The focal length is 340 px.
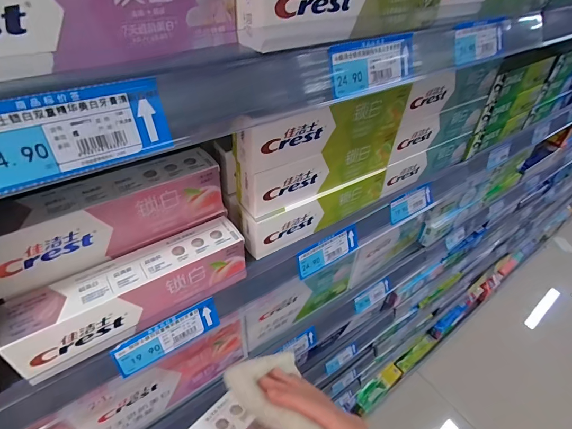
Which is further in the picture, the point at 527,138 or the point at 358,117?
the point at 527,138

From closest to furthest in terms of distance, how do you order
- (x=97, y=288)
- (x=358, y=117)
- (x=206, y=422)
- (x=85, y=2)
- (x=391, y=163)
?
(x=85, y=2) < (x=97, y=288) < (x=206, y=422) < (x=358, y=117) < (x=391, y=163)

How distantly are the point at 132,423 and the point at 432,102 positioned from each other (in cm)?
55.4

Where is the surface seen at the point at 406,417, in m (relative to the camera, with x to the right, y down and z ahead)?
(0.546, 0.921, 1.536)

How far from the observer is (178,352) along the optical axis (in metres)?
0.41

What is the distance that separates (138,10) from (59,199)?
167mm

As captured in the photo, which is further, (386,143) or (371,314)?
(371,314)

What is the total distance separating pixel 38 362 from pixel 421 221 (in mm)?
664

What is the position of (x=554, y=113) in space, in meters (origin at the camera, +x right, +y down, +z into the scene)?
(0.588, -0.221, 0.741)

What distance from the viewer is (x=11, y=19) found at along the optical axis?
0.16 metres

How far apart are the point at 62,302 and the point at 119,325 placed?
49 millimetres

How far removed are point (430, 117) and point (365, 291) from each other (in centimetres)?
34.3

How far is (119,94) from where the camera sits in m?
0.18

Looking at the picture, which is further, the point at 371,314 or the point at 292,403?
the point at 371,314

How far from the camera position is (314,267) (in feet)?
1.39

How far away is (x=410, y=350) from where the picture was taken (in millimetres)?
1457

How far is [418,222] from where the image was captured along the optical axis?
0.71m

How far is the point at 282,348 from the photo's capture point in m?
0.56

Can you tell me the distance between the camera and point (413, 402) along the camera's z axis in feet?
4.99

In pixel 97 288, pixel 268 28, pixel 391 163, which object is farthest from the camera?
pixel 391 163

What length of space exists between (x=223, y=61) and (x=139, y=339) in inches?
9.90

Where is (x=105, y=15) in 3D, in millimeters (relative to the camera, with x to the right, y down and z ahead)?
(-97, -107, 181)

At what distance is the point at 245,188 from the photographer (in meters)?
0.35
